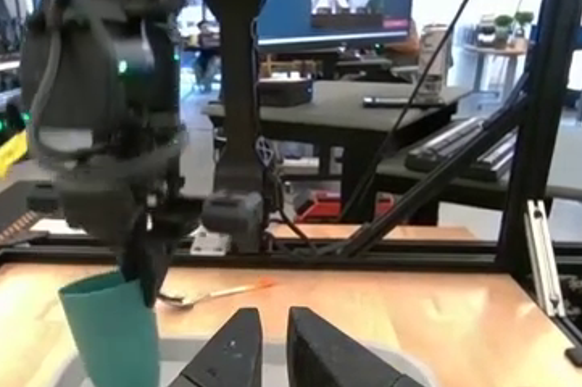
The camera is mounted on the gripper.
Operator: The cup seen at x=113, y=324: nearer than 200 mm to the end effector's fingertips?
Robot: No
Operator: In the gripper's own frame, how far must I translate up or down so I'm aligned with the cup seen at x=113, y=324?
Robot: Down: 151 mm
